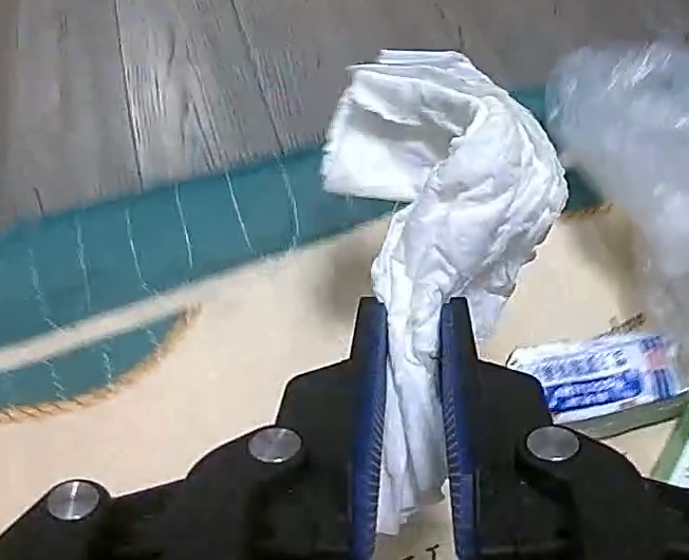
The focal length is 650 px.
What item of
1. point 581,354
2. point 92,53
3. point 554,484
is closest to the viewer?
point 554,484

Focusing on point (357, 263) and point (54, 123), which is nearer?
point (357, 263)

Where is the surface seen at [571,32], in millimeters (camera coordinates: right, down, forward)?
(215, -233, 561)

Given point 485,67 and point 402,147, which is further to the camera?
point 485,67

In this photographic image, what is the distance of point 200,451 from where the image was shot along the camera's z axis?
0.19 metres

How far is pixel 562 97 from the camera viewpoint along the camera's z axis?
7.95 inches

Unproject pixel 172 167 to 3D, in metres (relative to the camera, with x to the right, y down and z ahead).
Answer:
(-0.142, -0.089, 0.518)

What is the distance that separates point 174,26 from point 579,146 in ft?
1.65

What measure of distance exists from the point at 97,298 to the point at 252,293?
0.05 meters

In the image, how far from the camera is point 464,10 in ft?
1.89

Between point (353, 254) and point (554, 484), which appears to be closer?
point (554, 484)

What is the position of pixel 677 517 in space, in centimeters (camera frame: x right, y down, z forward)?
(4.0, 3.2, 7.0)

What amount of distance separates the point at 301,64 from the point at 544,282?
0.41m

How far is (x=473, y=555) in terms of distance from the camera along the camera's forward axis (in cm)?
7.2

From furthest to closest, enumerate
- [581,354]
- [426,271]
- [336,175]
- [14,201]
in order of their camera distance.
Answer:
1. [14,201]
2. [581,354]
3. [336,175]
4. [426,271]

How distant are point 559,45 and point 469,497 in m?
0.56

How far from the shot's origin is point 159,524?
0.08 m

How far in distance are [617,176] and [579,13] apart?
473 mm

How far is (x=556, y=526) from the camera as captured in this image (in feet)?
0.23

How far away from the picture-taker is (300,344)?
0.671 feet

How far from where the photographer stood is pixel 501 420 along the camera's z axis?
0.289 ft

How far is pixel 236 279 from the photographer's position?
0.21 metres

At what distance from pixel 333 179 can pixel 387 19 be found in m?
0.47
